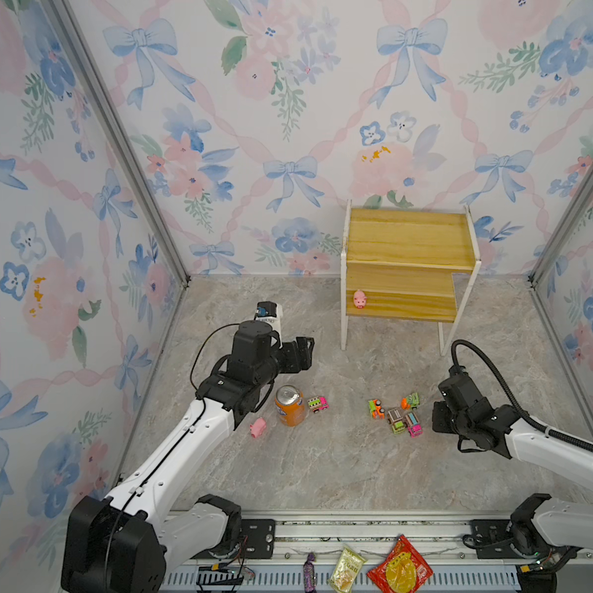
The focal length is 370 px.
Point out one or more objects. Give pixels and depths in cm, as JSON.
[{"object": "pink pig toy", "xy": [259, 425], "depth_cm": 90.1}, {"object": "orange soda can", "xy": [289, 404], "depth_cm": 83.6}, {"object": "pink green toy truck", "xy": [317, 403], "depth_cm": 91.7}, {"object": "grey green toy truck", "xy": [397, 421], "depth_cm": 88.8}, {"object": "wooden two-tier shelf", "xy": [420, 265], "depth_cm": 79.7}, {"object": "red snack packet", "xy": [402, 562], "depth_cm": 71.7}]
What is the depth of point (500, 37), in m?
0.766
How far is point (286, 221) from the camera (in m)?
1.099
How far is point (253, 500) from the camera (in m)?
0.808
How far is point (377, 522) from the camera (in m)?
0.788
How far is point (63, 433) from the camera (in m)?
0.719
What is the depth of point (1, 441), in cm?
58.3
